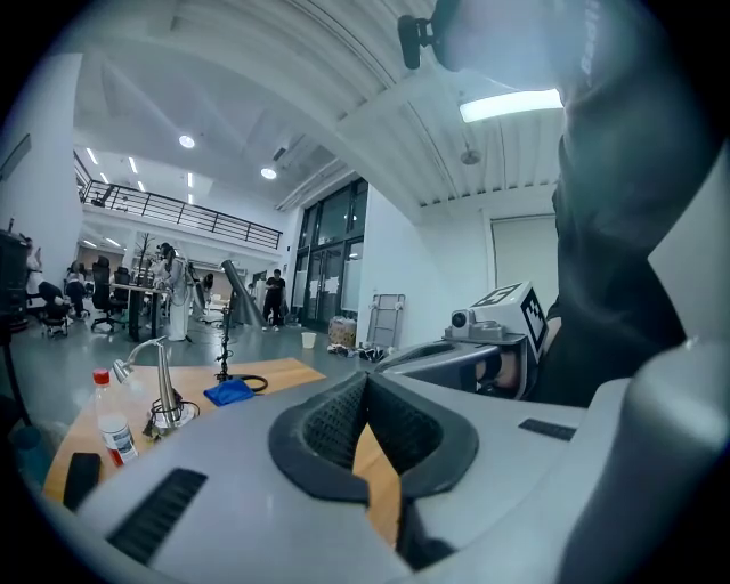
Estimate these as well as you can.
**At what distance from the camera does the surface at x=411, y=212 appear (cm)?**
259.1

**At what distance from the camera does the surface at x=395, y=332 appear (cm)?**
281.7

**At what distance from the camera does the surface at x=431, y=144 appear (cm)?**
139.9

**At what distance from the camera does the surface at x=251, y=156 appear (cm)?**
368.6

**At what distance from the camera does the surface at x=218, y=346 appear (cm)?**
216.7

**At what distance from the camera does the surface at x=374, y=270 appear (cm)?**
334.0

